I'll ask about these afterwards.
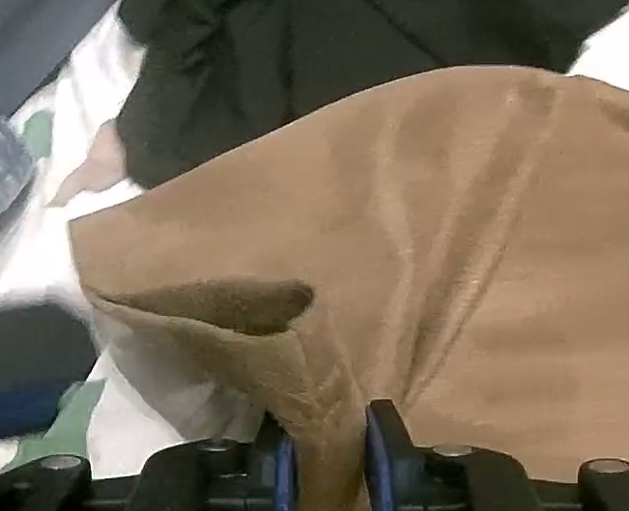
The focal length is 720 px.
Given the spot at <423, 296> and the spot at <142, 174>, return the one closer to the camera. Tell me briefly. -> The spot at <423, 296> is closer.
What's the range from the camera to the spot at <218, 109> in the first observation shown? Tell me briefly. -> It's about 303 mm away.
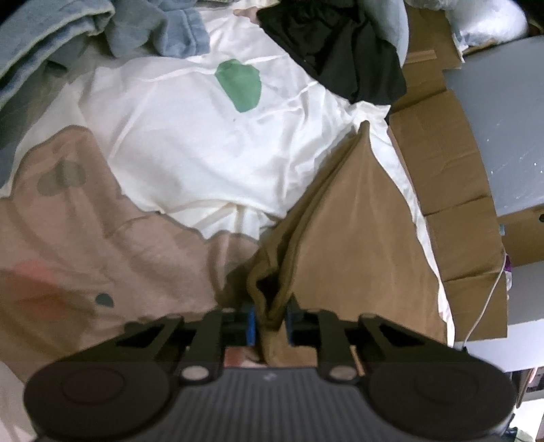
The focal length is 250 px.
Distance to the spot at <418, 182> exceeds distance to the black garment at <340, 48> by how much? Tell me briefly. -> Estimated 321 mm.
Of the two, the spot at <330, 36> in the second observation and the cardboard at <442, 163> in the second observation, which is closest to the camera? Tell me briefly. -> Closer: the spot at <330, 36> in the second observation
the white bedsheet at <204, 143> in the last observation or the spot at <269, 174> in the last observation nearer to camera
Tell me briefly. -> That's the white bedsheet at <204, 143> in the last observation.
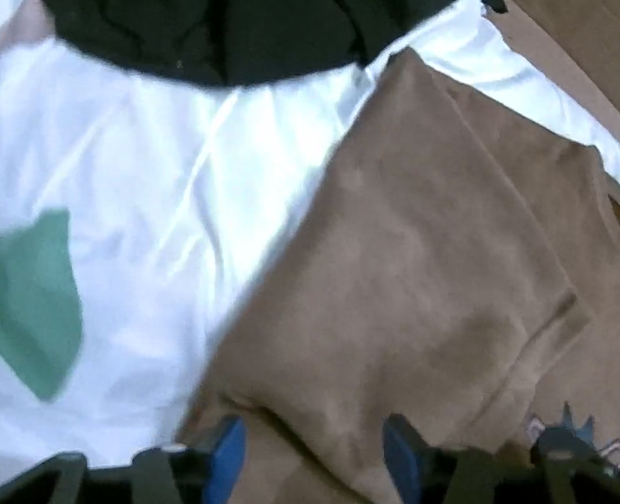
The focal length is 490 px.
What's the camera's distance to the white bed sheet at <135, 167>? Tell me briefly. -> Around 199 mm.
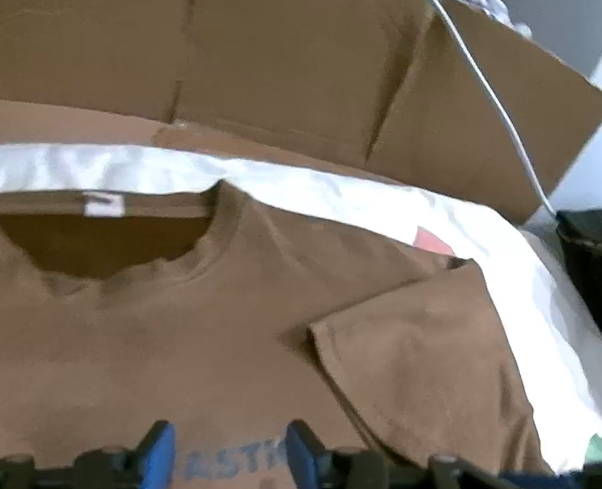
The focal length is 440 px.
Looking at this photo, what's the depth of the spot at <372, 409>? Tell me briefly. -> That's 234 mm.
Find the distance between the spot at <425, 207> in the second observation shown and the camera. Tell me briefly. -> Around 596 mm.
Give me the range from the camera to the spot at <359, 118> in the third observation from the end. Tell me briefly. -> Close to 327 mm.
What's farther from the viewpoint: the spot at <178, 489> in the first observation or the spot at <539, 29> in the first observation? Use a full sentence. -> The more distant is the spot at <539, 29> in the first observation.
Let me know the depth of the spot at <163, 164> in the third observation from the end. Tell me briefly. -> Around 146 mm.
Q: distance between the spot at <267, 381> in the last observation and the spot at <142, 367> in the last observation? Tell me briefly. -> I get 67 mm.
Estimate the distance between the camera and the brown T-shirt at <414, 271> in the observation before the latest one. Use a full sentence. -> The camera is 227 mm from the brown T-shirt at <414, 271> in the observation before the latest one.
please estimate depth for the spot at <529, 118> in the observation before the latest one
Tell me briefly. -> Estimated at 318 mm.
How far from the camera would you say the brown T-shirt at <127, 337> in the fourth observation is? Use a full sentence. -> The brown T-shirt at <127, 337> in the fourth observation sits about 213 mm away.
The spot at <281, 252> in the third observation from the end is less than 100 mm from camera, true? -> no
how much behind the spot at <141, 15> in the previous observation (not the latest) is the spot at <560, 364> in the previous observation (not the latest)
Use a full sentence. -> The spot at <560, 364> in the previous observation (not the latest) is farther by 39 mm.
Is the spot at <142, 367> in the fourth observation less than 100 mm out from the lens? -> no
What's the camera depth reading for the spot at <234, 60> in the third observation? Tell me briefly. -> Close to 216 mm.
